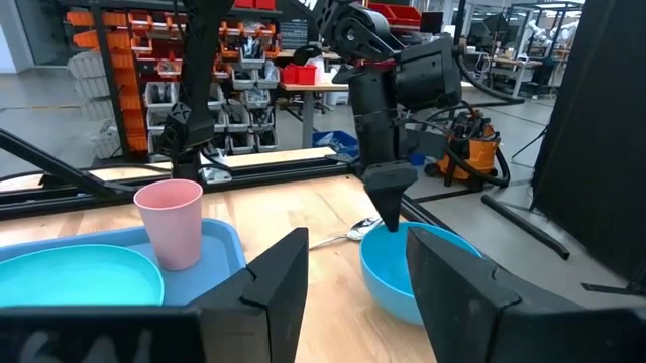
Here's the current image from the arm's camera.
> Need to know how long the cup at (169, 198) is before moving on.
~0.122 m.
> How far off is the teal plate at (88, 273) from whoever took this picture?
~0.411 m.
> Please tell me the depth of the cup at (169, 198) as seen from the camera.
~0.452 m.
